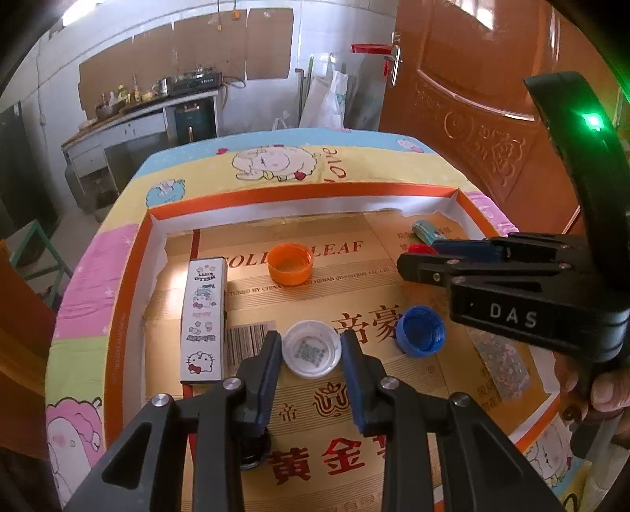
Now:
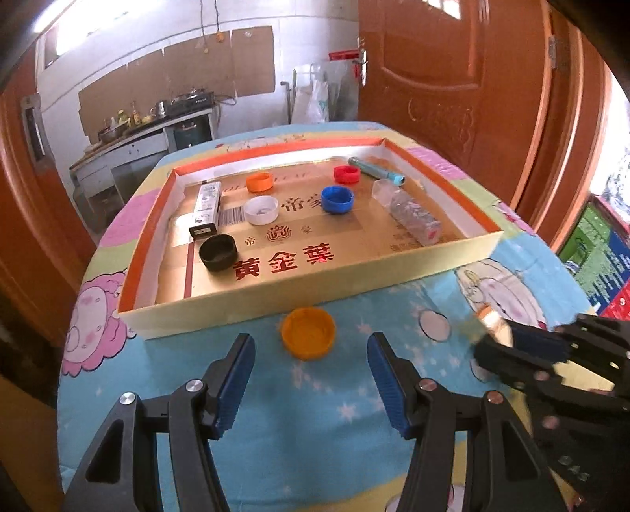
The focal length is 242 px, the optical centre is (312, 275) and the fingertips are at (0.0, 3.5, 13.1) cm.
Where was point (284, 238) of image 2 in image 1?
[342, 410]
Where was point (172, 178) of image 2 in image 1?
[147, 225]
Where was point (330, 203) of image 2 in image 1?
[411, 346]
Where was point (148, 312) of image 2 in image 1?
out of view
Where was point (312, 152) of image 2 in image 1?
[360, 200]
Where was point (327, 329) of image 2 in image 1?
out of view
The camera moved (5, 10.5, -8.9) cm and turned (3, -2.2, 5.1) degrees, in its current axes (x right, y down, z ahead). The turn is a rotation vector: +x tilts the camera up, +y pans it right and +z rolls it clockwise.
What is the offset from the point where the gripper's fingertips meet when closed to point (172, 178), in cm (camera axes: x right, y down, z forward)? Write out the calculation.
Match in image 1: (147, 225)
Lens distortion: too large to triangulate
Estimated depth ~ 24.7 cm
Right of the camera ~ -17.6 cm
Down from the camera ~ -12.1 cm
From the fingertips = (right, down, depth) - fingertips = (-17.6, -12.1, 24.7) - (0.0, 3.5, 13.1) = (-17.6, -15.6, 11.6) cm
Is that point where the fingertips would close? no
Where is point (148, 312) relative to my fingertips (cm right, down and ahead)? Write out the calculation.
Match in image 1: out of view, so can't triangulate
Estimated depth ~ 11.5 cm
Right of the camera ~ -9.5 cm
Down from the camera ~ 2.1 cm
From the fingertips = (right, down, depth) - fingertips = (-9.5, 2.1, 11.5) - (0.0, 3.5, 13.1) = (-9.5, -1.4, -1.6) cm
Is that point where the fingertips would close? no
